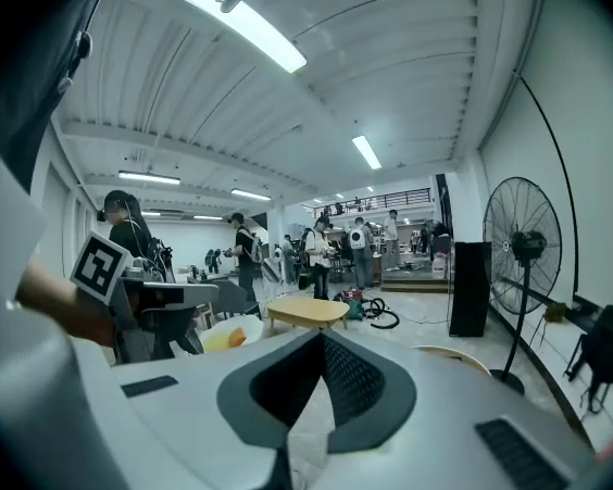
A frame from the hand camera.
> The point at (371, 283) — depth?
3.69 m
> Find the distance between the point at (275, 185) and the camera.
4.44 m
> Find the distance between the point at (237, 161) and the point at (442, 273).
4.97 m
